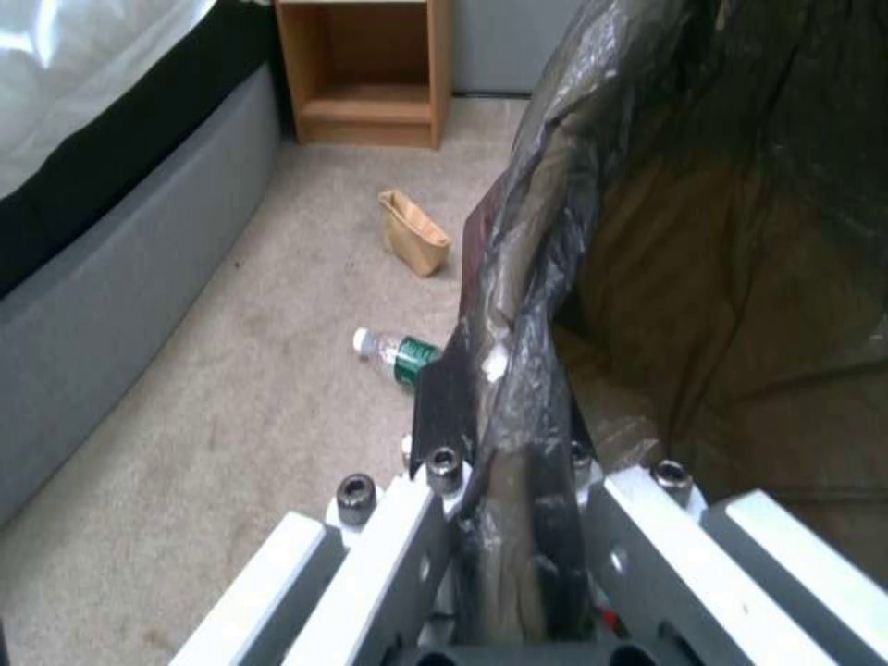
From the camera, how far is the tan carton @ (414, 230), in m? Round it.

0.85 meters.

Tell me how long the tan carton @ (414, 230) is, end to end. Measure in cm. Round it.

17 centimeters.

